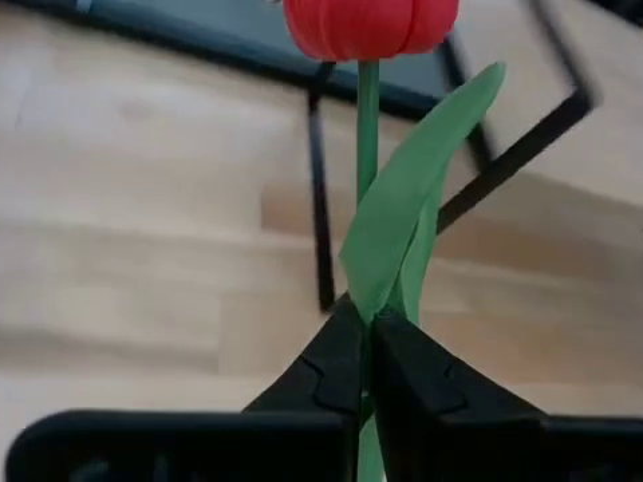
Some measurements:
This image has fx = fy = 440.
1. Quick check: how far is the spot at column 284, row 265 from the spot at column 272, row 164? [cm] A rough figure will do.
8 centimetres
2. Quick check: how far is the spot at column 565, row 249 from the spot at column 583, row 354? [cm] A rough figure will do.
11 centimetres
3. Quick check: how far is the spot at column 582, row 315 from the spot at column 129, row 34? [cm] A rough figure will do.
42 centimetres
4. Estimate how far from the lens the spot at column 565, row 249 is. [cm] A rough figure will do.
41 centimetres
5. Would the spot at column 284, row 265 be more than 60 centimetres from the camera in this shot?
no
